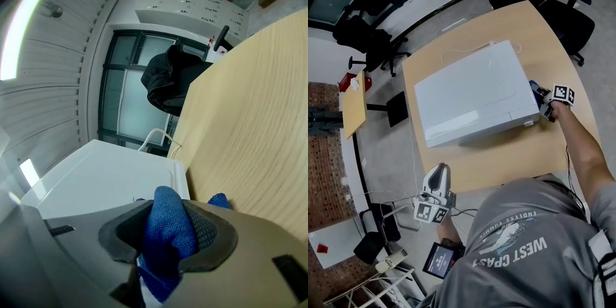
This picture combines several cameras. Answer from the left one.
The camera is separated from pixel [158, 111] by 2.2 metres.
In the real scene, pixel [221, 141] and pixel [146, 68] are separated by 0.9 metres, point to point.
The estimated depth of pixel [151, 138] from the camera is 2.6 metres.
